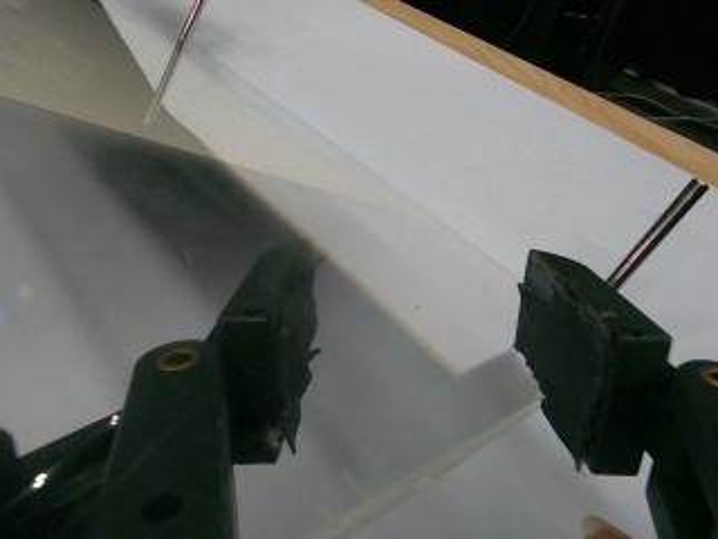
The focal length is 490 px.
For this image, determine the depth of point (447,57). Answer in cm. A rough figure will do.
approximately 38 cm
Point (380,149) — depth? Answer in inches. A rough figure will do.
approximately 11 in
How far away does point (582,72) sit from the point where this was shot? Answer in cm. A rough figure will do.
approximately 169 cm
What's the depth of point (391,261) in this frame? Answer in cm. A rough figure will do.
approximately 21 cm
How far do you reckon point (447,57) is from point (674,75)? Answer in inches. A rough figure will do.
approximately 77 in
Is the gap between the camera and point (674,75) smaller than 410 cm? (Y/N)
Y
